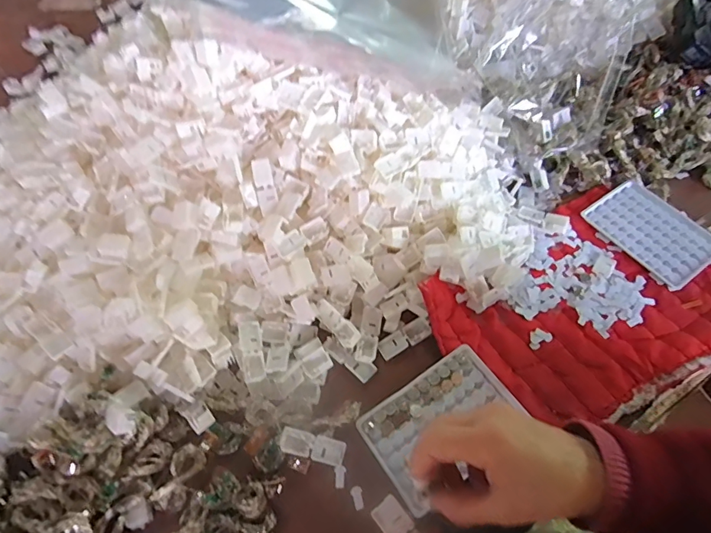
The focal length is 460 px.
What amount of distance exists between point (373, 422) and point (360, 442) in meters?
0.021

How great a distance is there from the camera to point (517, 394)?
416 mm

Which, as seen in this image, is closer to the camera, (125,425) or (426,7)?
(125,425)

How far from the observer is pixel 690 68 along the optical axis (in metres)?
0.605

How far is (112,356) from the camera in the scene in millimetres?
432

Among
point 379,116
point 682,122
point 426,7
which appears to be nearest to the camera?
point 379,116

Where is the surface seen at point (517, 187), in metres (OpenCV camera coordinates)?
(0.200, -0.098, 0.557)

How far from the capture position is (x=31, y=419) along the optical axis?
1.381 ft

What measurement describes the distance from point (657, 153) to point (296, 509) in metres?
0.578

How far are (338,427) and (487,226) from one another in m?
0.245

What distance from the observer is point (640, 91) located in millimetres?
591

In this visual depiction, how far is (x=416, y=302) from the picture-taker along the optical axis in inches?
18.00

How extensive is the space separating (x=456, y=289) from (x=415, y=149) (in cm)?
15.2

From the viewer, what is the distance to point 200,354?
0.433m

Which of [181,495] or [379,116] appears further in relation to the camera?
[379,116]

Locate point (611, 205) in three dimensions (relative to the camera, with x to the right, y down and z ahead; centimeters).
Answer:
(30.0, -7.1, 52.1)

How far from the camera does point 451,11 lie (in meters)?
0.660

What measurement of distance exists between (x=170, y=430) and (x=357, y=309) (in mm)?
198

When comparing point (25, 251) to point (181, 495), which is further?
point (25, 251)

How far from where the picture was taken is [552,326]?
45.1 cm

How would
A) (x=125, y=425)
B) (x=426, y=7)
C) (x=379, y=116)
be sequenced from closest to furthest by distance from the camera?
(x=125, y=425)
(x=379, y=116)
(x=426, y=7)

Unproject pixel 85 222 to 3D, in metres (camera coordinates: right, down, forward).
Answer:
(-0.254, -0.041, 0.457)

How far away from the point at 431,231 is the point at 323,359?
16.6 cm
